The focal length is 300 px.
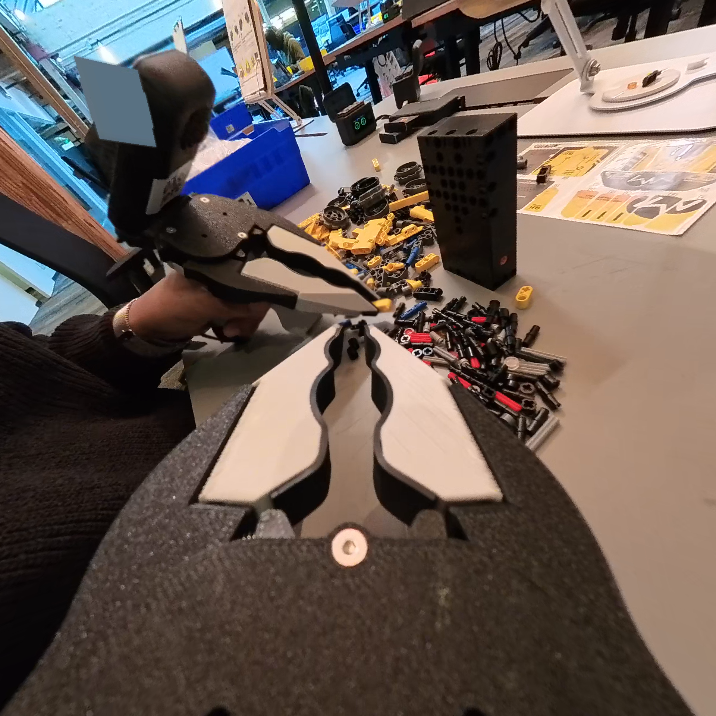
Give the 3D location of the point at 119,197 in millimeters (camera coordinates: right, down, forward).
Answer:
(-146, -98, 184)

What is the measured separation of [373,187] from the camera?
38.5cm

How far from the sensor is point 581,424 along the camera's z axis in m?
0.150

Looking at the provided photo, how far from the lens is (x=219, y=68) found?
4.766 metres

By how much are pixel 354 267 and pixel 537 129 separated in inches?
11.37

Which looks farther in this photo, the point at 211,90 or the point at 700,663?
the point at 211,90

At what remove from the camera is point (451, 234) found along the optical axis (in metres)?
0.228

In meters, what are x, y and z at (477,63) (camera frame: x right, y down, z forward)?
(0.798, -1.956, 1.999)

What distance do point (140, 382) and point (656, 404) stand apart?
389 millimetres

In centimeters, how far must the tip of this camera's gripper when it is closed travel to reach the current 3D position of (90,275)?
128.8

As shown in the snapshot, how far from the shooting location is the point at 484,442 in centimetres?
7.7

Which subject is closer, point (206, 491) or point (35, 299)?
point (206, 491)

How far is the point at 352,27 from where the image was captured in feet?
15.093

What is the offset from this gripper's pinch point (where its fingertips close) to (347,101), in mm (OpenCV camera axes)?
(-22, -535, 490)

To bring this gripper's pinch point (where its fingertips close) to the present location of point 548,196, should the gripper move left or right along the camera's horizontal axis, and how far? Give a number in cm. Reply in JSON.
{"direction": "right", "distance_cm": 17.6}

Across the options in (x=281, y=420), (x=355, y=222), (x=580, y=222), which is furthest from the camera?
(x=355, y=222)

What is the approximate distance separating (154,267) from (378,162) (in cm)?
79.9

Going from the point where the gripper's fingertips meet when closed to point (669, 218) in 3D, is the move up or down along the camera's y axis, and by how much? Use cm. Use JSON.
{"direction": "up", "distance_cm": 8.3}

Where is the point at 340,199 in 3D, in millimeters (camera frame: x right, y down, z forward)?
(-25, -228, 432)

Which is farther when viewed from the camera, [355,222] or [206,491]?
[355,222]

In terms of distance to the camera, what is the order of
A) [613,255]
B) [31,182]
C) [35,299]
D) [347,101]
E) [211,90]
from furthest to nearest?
[35,299]
[31,182]
[347,101]
[613,255]
[211,90]

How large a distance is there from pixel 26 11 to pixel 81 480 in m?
7.737

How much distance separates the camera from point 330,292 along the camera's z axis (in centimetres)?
21.6

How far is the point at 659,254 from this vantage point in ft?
0.637

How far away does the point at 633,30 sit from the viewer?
1710 mm

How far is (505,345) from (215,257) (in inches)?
7.64

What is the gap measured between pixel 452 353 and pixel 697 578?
0.138 metres
